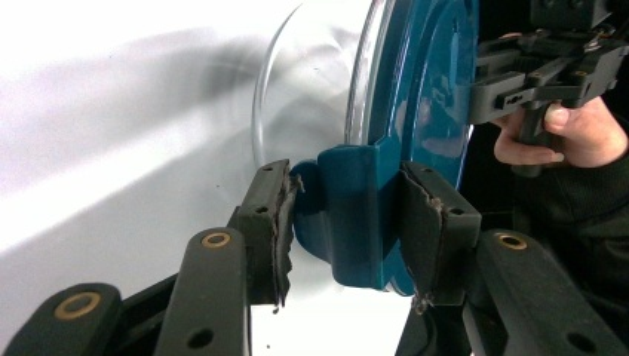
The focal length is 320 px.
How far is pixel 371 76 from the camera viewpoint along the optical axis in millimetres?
96

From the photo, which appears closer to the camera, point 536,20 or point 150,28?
point 150,28

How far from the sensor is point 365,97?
3.78 inches

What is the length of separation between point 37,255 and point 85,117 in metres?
0.055

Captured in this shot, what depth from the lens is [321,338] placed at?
6.58 inches

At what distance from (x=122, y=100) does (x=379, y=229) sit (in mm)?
122

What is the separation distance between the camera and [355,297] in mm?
193

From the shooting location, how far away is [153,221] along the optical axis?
0.132 metres

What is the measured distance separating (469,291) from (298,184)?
2.12 inches

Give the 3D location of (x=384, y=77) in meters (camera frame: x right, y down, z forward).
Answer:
(0.021, -0.029, 0.094)

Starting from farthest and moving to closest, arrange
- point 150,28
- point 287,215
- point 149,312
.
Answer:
point 150,28 → point 287,215 → point 149,312

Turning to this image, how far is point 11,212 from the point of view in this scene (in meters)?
0.104

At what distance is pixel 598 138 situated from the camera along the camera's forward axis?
24.6cm

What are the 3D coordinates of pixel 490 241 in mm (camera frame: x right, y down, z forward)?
(38, 13, 68)

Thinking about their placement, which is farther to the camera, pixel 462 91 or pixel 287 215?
pixel 462 91

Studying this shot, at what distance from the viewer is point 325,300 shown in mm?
177

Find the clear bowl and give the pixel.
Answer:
(310, 111)

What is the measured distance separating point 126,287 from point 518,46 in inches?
11.43
